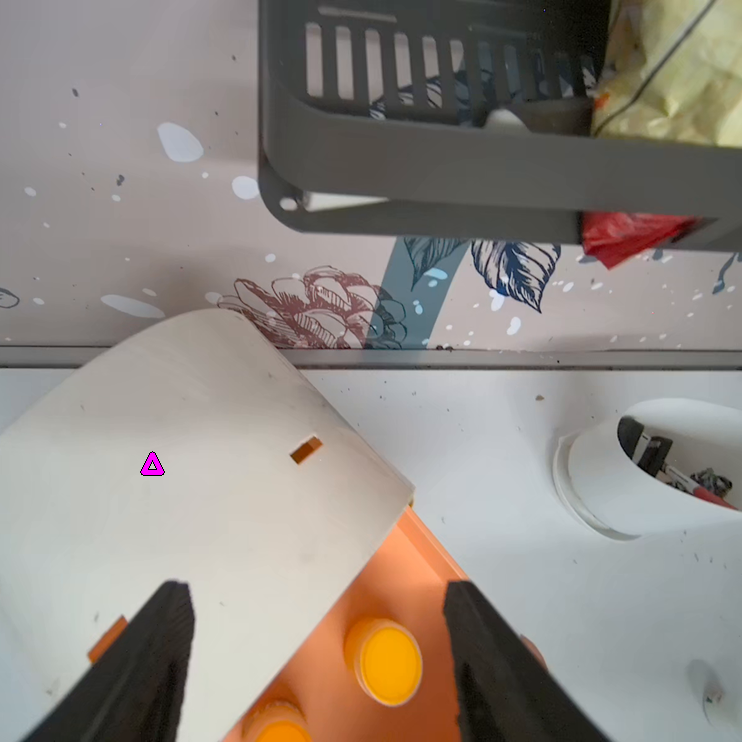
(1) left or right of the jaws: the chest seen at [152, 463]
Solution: Left
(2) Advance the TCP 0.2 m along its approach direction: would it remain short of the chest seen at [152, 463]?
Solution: No
